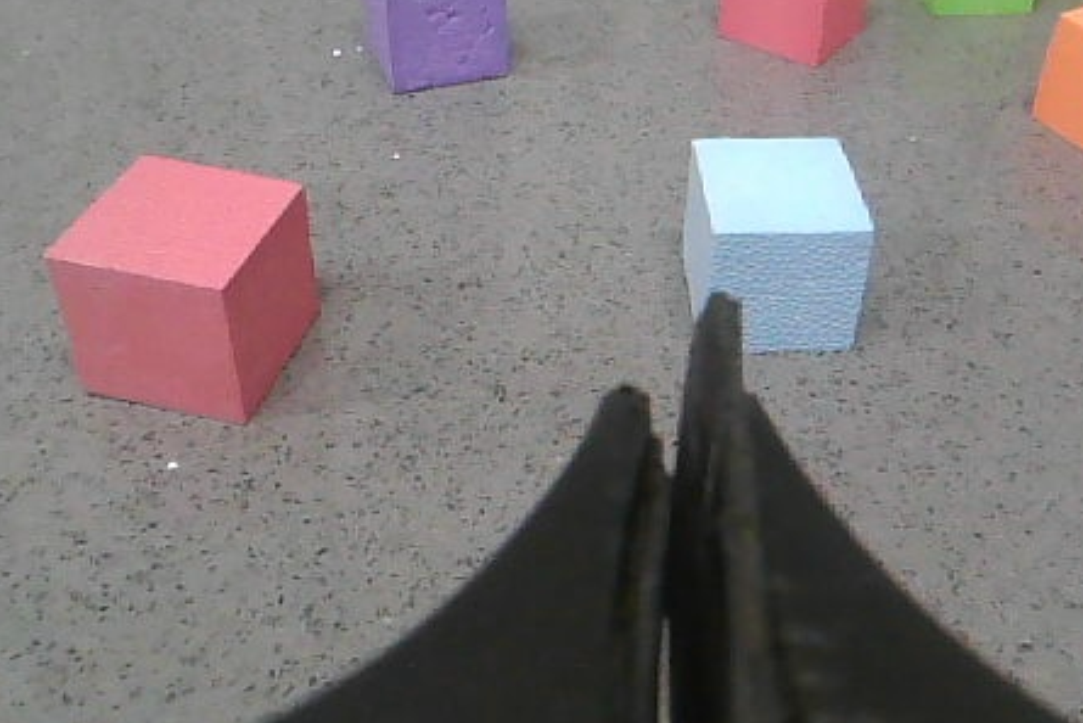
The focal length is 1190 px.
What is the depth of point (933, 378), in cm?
44.4
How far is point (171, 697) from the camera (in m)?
0.32
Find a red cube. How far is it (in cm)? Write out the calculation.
Pixel: (186, 283)
Edge pixels: (48, 259), (318, 313)
Size in pixels = √((318 − 48)² + (313 − 259)²) = 275 px
Real size ≈ 9.3 cm
Depth = focal length × real size / size in pixels = 1190 × 9.3 / 275 = 40.2 cm
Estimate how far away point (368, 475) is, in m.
0.39
